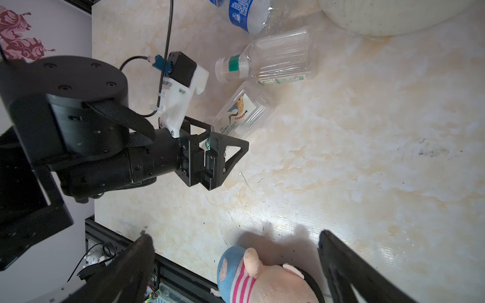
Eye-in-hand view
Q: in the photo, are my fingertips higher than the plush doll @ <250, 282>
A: Yes.
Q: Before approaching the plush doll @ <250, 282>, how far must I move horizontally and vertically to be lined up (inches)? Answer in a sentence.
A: To center the plush doll @ <250, 282> on the tool axis, the gripper moves 1.0 inches right and 8.3 inches down.
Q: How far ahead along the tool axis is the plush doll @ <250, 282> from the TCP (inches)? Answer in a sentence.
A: Only counting the approach direction, the plush doll @ <250, 282> is forward of the fingertip plane by 3.3 inches.
